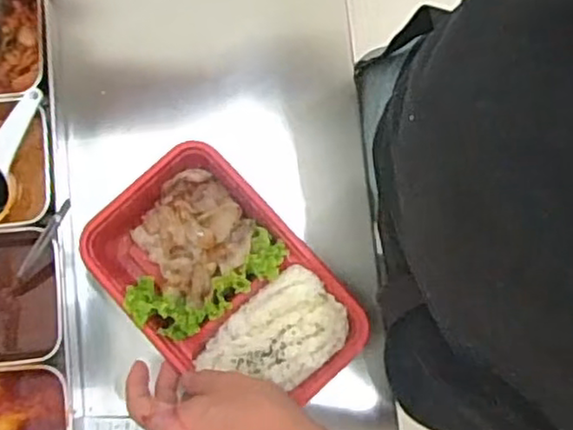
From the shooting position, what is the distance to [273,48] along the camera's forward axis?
0.893m

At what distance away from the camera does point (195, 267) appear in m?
0.558

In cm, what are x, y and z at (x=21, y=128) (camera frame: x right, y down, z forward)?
(-20.9, -6.8, 53.3)

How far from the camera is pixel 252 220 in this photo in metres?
0.571

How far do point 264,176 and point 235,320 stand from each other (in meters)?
0.571

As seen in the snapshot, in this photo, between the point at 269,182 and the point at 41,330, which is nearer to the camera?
the point at 41,330

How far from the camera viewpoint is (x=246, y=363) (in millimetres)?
532

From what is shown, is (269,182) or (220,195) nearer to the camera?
(220,195)

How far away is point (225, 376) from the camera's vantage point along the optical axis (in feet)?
1.558

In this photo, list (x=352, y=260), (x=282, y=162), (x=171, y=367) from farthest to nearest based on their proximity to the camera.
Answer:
(x=282, y=162)
(x=352, y=260)
(x=171, y=367)

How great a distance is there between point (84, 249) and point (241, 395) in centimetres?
18.0

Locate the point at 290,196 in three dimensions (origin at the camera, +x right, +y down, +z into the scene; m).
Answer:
(0.006, -0.029, 1.084)

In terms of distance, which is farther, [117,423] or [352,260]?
[352,260]

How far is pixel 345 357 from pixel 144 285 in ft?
0.556

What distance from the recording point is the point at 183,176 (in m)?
0.573

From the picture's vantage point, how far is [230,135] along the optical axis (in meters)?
1.078

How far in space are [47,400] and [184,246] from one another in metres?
0.166

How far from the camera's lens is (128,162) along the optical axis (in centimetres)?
103.4

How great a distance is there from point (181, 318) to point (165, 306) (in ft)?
0.051

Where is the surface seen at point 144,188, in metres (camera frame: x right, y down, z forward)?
(-0.115, -0.021, 0.554)

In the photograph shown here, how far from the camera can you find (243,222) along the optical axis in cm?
57.1

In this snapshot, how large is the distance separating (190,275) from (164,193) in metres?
0.074

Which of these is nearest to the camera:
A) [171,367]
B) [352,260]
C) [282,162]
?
[171,367]
